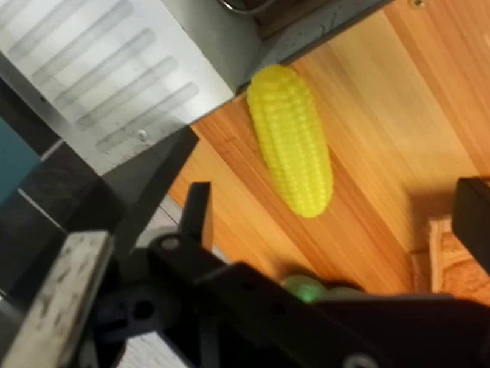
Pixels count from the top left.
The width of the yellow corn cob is 3.5 cm.
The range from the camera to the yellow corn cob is 22.1 cm.
